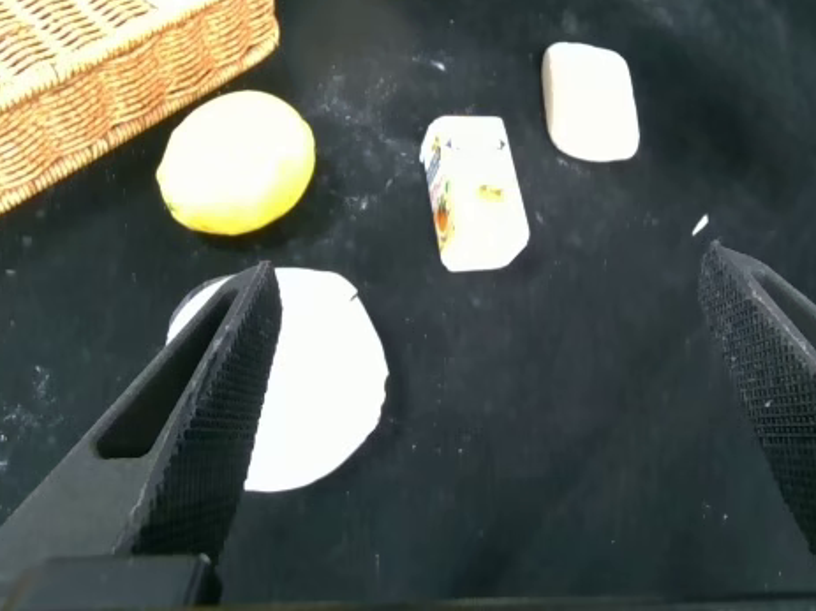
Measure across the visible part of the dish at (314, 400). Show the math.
Real size: about 10.2 cm
Edges: (308, 484), (338, 275)
Apparent size = sqrt((338 - 308)^2 + (484 - 275)^2) = 211 px
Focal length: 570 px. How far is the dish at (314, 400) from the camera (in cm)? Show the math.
Distance = focal length * real size / apparent size = 570 * 10.2 / 211 = 27.6 cm
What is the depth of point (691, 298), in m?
0.370
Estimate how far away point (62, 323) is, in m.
0.270
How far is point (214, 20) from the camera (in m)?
0.297
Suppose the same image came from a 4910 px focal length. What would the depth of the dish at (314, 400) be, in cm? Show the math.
Distance = focal length * real size / apparent size = 4910 * 10.2 / 211 = 237.4 cm
